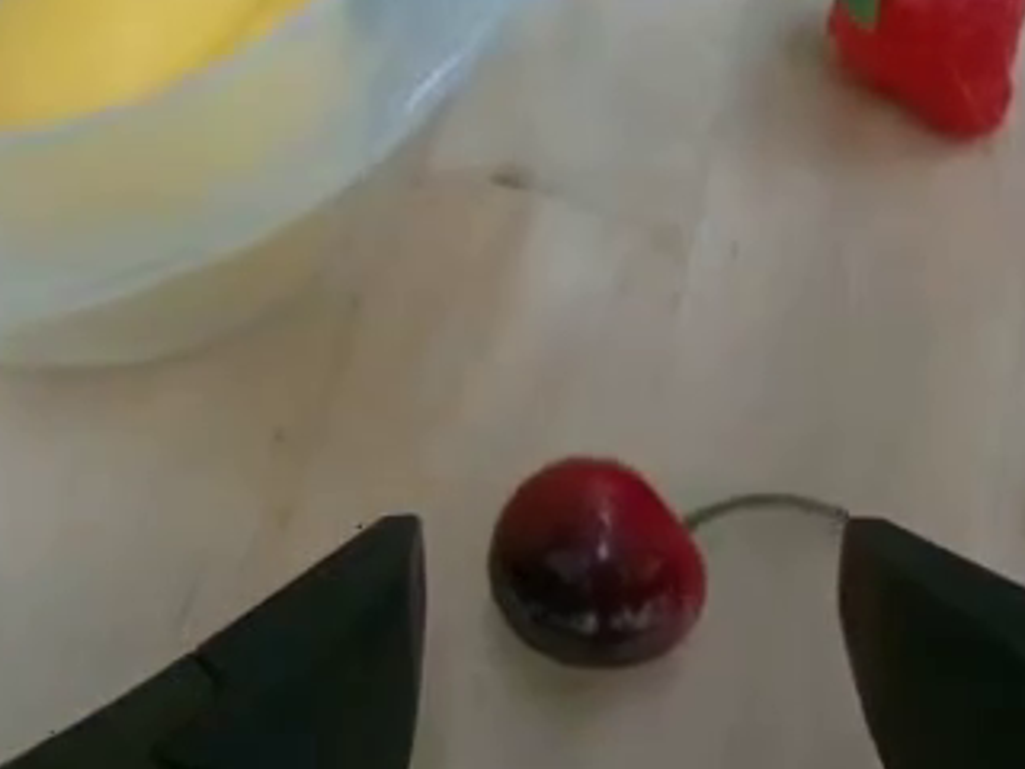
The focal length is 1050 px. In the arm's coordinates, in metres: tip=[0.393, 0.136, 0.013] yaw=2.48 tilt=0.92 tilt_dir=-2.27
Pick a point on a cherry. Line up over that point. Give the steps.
Cherry: at (594, 559)
Going straight down, the gripper lands at: (656, 592)
Gap right in the picture ≈ -0.007 m
Gap up in the picture ≈ 0.004 m
Picture right, in the arm's axes = (cos(yaw), sin(yaw)) = (cos(2.48), sin(2.48)) = (-0.789, 0.614)
Picture up, in the arm's axes = (-sin(yaw), cos(yaw)) = (-0.614, -0.789)
Move = gap right × picture right + gap up × picture up = -0.007 × (-0.789, 0.614) + 0.004 × (-0.614, -0.789) = (0.003, -0.007) m
Target = tip + move = (0.393, 0.136) + (0.003, -0.007) = (0.396, 0.129) m
Length of the move = √(0.003² + (-0.007)²) = 0.008 m
Lined up already (within 0.02 m)? 0.008 < 0.02, so yes
